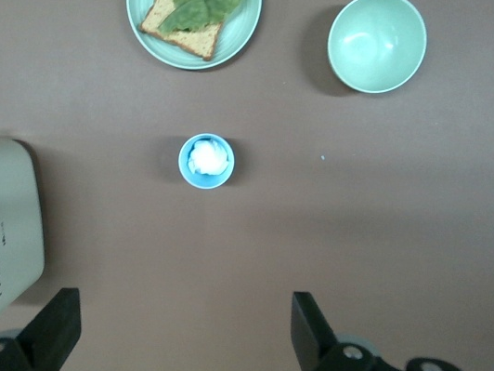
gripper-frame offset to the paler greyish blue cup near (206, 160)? 0.2 in to the right / 2.0 in up / 15.3 in forward
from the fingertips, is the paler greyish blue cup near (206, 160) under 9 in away no
